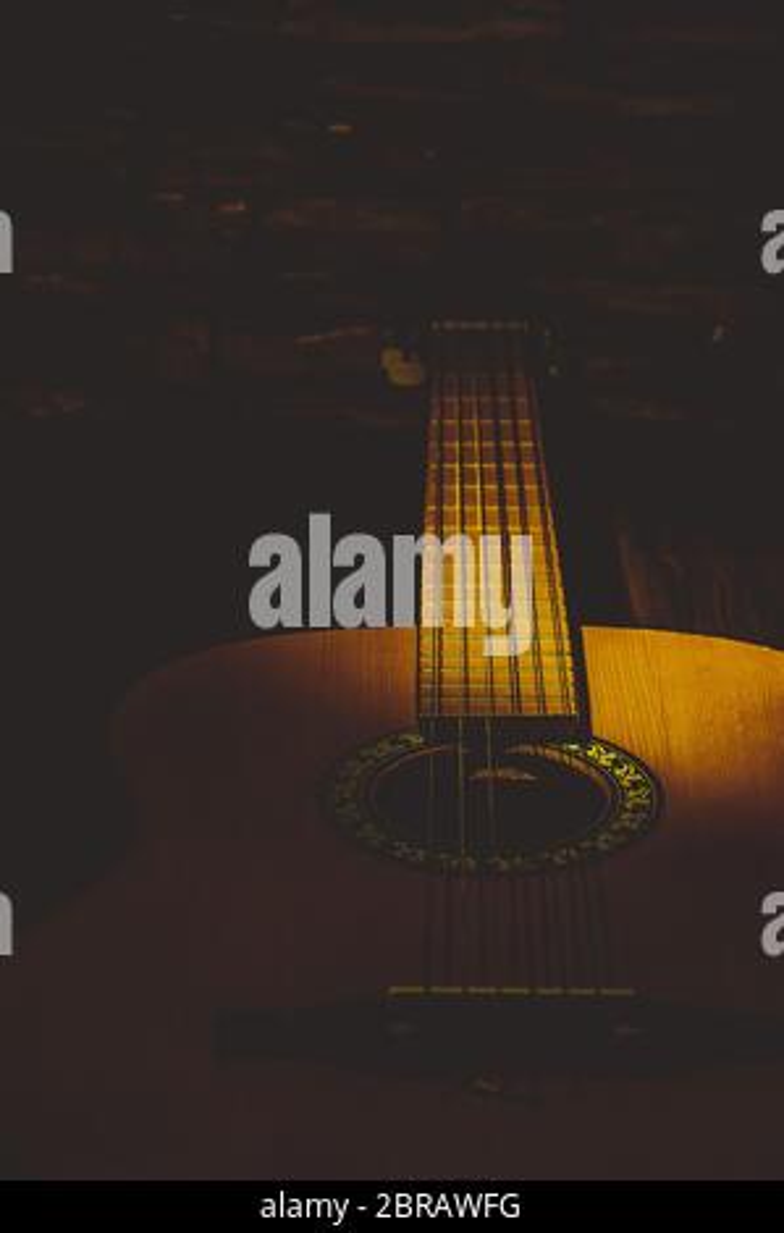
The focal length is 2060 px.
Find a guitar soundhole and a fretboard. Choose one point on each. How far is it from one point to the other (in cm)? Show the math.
Guitar soundhole: pixel (494, 804), depth: about 88.0 cm
Fretboard: pixel (504, 512), depth: about 107.6 cm
Difference in the image plane: about 13.5 cm
Depth difference = 107.6 - 88.0 = 19.6 cm
Straight-line distance = sqrt(difference in the image plane^2 + depth difference^2) = sqrt(13.5^2 + 19.6^2) = 23.8 cm
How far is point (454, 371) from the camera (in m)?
1.24
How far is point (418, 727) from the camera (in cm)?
93.9
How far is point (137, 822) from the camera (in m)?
0.88
